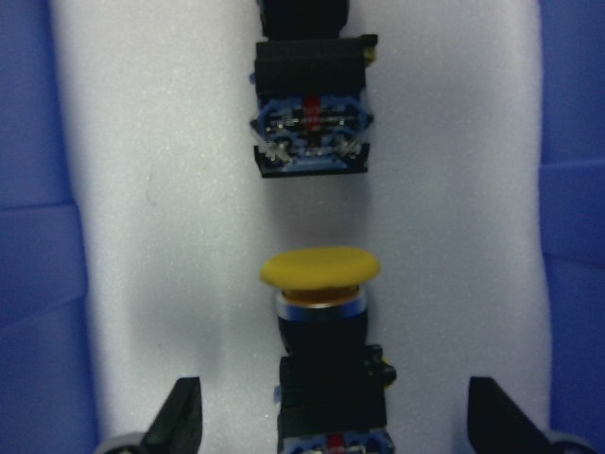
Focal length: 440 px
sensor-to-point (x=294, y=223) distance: 16.1 centimeters
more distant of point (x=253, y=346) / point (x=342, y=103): Point (x=253, y=346)
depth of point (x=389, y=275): 16.4 centimeters
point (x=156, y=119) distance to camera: 15.5 centimeters
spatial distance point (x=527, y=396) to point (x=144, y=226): 15.8 centimeters
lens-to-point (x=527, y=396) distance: 16.8 centimeters
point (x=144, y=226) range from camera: 15.8 centimeters
